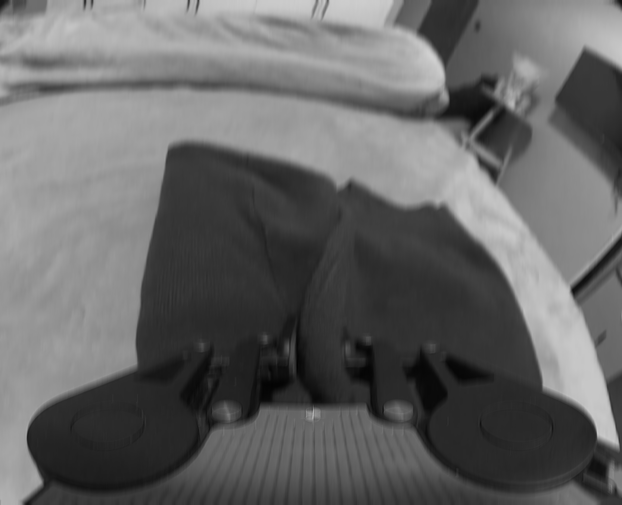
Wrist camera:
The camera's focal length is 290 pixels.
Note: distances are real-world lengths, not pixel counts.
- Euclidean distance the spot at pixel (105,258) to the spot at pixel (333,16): 1.975 meters
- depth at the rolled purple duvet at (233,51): 0.431 meters
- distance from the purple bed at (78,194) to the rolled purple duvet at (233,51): 0.406 meters
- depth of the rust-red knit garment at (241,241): 0.170 meters
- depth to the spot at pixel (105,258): 0.178 meters
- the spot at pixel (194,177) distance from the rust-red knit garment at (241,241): 0.072 meters
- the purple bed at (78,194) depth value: 0.204 meters
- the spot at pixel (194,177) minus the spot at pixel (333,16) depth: -1.185 meters
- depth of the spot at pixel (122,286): 0.171 meters
